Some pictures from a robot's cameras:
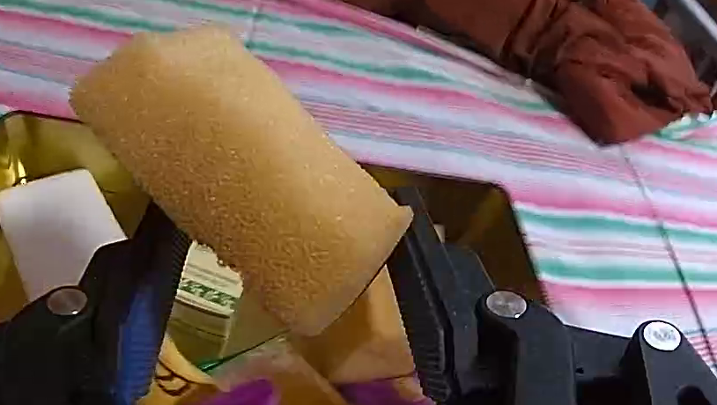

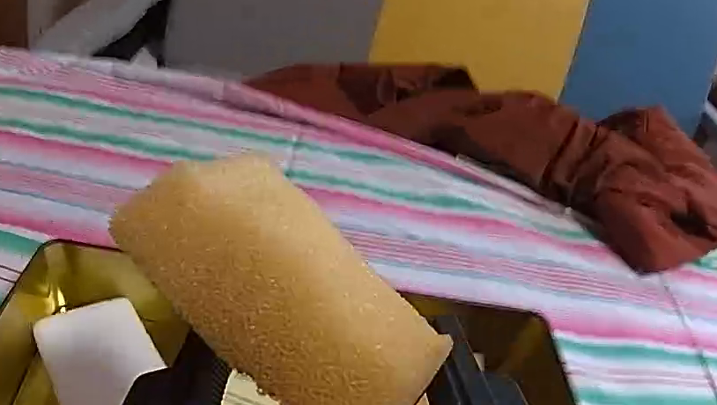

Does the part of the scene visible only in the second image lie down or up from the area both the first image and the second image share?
Up.
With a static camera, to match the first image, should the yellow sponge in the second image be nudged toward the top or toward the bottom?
Toward the top.
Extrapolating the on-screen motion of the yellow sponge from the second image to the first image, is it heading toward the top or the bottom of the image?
The top.
